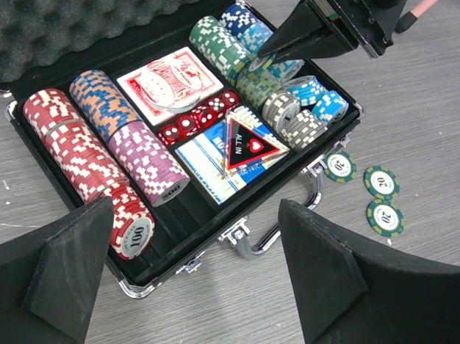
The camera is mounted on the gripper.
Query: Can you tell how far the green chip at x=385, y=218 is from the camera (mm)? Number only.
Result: 320
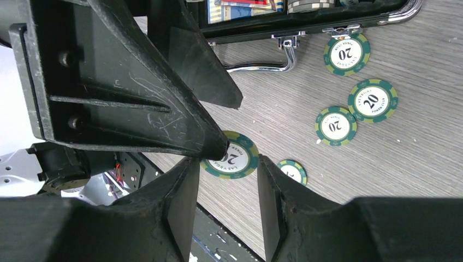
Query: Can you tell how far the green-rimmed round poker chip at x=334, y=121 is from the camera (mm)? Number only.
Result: 234
